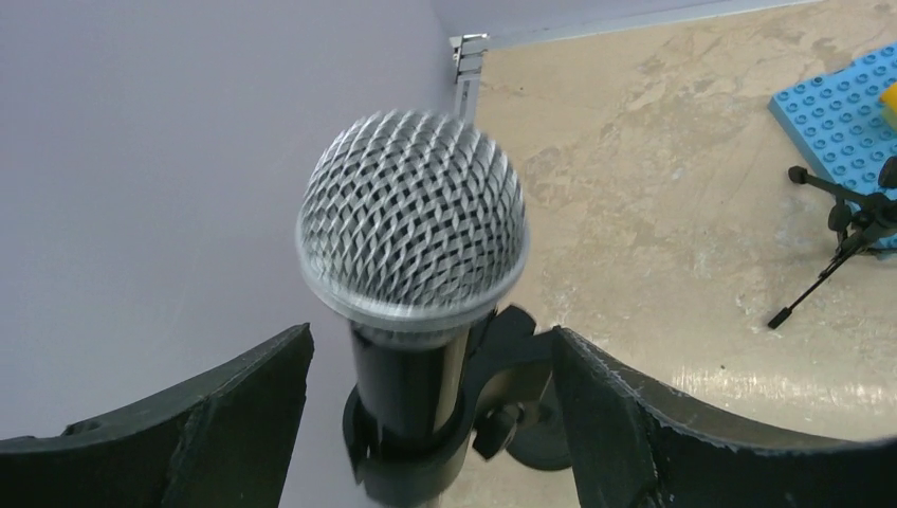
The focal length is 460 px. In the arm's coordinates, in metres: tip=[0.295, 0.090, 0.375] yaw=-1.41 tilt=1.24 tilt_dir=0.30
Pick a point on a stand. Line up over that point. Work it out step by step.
Stand: pixel (867, 224)
Spot straight below the gripper: (431, 332)
Error right in the image ≈ 0.247 m
Error up in the image ≈ 0.118 m
Image right, in the arm's axes = (cos(yaw), sin(yaw)) = (cos(-1.41), sin(-1.41)) = (0.160, -0.987)
Image up, in the arm's axes = (-sin(yaw), cos(yaw)) = (0.987, 0.160)
Move = error right * image right + error up * image up = 0.247 * (0.160, -0.987) + 0.118 * (0.987, 0.160) = (0.156, -0.225) m
Goal = tip + move = (0.295, 0.090) + (0.156, -0.225) = (0.451, -0.135) m
Length of the move = sqrt(0.156^2 + (-0.225)^2) = 0.274 m
Lined up before the move (within 0.02 m)? 0.274 >= 0.02, so no
